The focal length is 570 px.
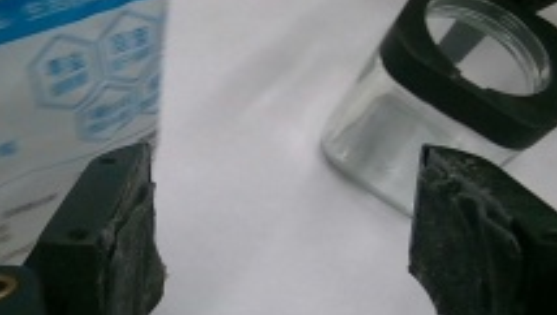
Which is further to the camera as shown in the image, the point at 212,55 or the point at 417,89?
the point at 212,55

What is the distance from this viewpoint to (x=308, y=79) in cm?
31.1

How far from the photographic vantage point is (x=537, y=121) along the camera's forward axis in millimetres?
217

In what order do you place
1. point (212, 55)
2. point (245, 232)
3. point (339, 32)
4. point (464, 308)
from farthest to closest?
point (339, 32) > point (212, 55) > point (245, 232) > point (464, 308)

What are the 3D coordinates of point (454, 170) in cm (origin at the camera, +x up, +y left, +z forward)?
(-0.2, -2.9, 9.8)

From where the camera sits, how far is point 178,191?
0.245 m

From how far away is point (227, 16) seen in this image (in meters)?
0.319

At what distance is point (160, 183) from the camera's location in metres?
0.244

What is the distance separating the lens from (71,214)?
76 millimetres

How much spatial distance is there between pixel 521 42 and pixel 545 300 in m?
0.203

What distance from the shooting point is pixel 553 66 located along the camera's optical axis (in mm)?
242

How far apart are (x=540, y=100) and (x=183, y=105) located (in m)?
0.153

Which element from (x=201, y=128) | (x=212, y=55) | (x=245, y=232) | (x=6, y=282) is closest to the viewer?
(x=6, y=282)

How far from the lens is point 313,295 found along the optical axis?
23.8cm

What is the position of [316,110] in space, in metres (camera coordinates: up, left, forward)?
(0.024, -0.019, 0.300)

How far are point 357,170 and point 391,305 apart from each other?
6.3 centimetres

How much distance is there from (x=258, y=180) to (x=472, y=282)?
0.176 m

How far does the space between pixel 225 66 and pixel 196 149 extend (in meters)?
0.058

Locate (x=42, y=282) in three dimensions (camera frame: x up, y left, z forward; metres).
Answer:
(-0.016, 0.030, 0.069)

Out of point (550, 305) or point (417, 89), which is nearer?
point (550, 305)

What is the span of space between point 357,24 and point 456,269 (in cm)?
27.6

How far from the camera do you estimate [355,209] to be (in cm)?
27.1

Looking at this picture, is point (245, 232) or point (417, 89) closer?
point (417, 89)
